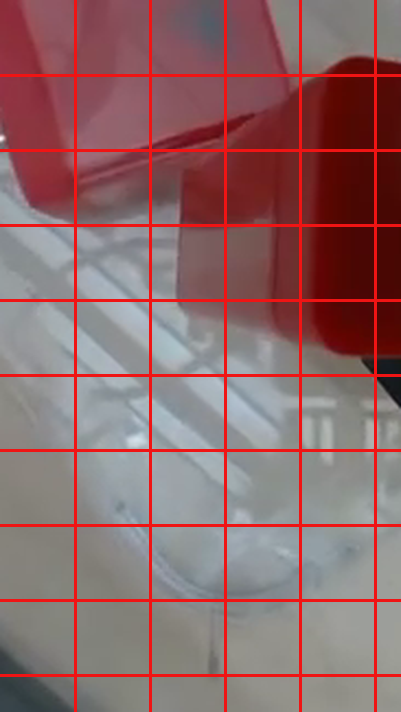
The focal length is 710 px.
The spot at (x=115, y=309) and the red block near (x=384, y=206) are 108 mm apart.
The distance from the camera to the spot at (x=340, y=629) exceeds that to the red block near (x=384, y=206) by 105 mm.
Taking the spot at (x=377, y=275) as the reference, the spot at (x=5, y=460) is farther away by 106 mm.
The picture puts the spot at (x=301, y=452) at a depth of 164 mm.
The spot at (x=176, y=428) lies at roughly 166 mm from the camera.
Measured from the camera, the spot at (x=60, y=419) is 167 mm away.
